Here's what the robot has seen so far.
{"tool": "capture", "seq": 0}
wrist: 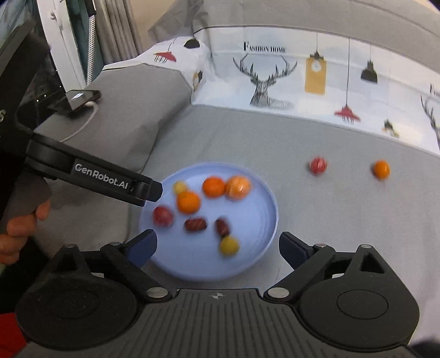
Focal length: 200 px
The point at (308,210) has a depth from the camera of thirty centimetres.
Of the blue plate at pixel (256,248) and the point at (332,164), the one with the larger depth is the point at (332,164).
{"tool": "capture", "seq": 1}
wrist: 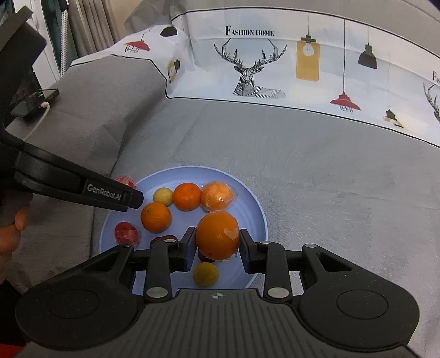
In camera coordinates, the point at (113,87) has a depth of thirty centimetres.
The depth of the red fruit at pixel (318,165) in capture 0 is thirty-four centimetres.
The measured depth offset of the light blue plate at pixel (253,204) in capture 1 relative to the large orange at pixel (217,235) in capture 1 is eleven centimetres.
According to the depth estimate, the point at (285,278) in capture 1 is seven centimetres from the camera.
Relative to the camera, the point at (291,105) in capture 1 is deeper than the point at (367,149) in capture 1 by eleven centimetres.
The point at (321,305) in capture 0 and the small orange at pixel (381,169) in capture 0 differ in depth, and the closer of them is the point at (321,305) in capture 0.
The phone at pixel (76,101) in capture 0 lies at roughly thirty centimetres from the camera.
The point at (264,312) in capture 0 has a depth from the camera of five centimetres.
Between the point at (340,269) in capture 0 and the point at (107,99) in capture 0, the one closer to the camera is the point at (340,269) in capture 0.
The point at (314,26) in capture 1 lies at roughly thirty-six centimetres from the camera.
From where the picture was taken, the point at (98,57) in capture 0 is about sixty-five centimetres away.
